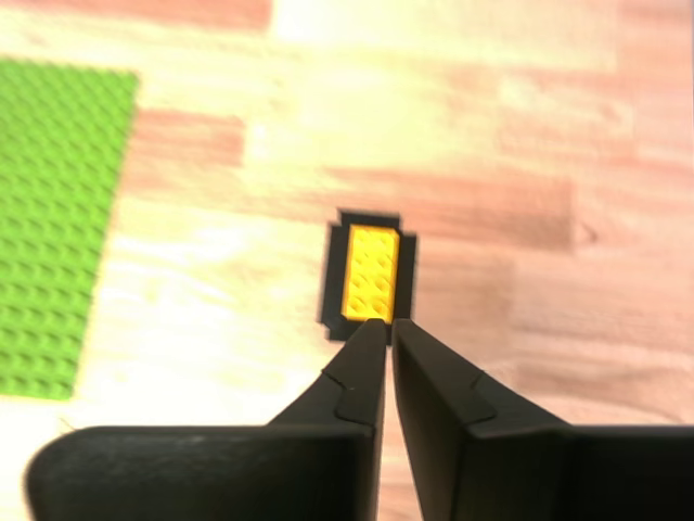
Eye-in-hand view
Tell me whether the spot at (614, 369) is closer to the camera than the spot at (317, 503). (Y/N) N.
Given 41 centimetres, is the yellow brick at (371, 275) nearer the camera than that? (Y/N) Y.
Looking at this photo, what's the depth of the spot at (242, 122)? 34.6 centimetres.
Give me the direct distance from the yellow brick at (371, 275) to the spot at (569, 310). 16.0 centimetres.
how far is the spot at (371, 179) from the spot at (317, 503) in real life 31.9 centimetres.
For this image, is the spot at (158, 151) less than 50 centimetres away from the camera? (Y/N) Y.
